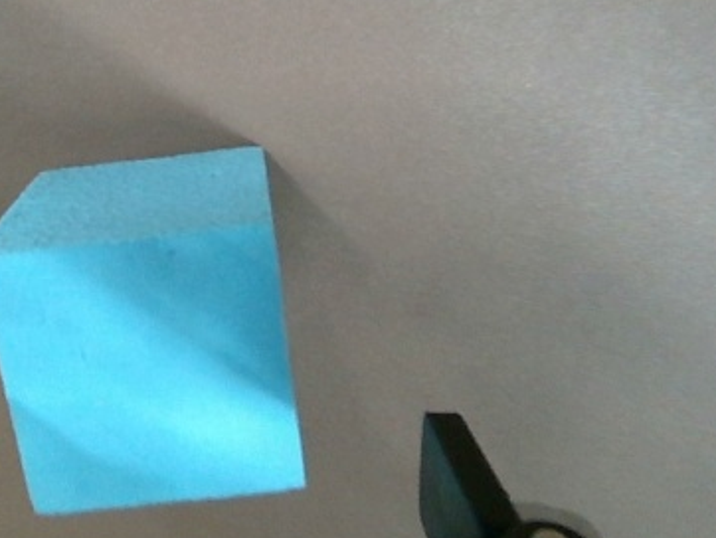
Calculate the tool-frame translation, excluding approach, that aligns the gripper with the light blue block at pixel (145, 341). Reply in plain English.
1.0 centimeters left and 2.7 centimeters up to line up with the light blue block at pixel (145, 341).
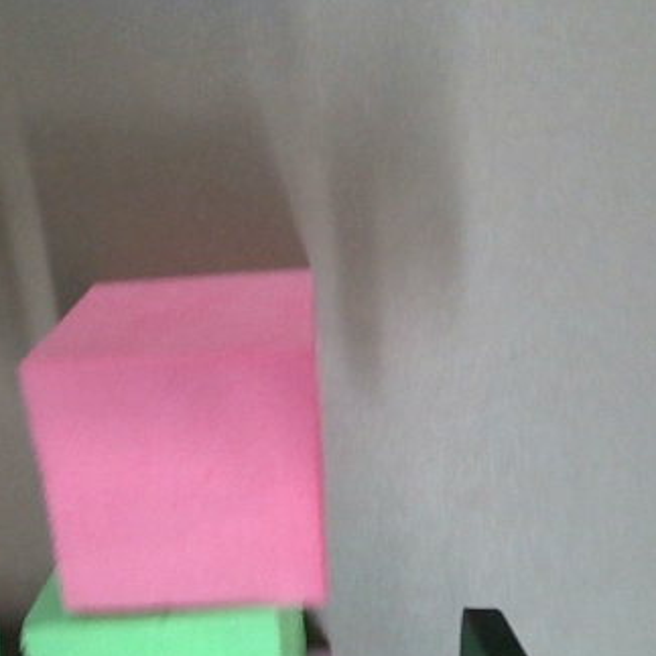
Calculate the tool-frame translation, excluding approach, that aligns the gripper with the red block at pixel (177, 439). Reply in plain English.
1.0 centimeters left and 4.5 centimeters up to line up with the red block at pixel (177, 439).
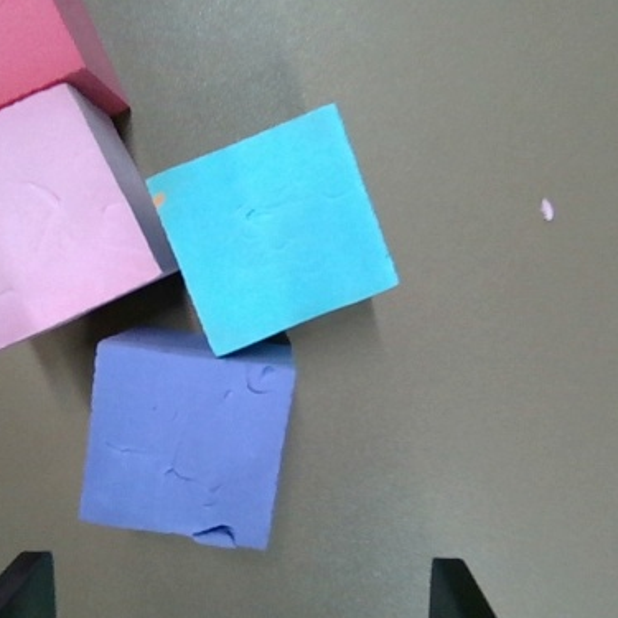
Calculate the tool-frame translation, excluding approach, that aligns the gripper with the purple block at pixel (185, 439). Reply in plain English.
2.1 centimeters left and 3.0 centimeters up to line up with the purple block at pixel (185, 439).
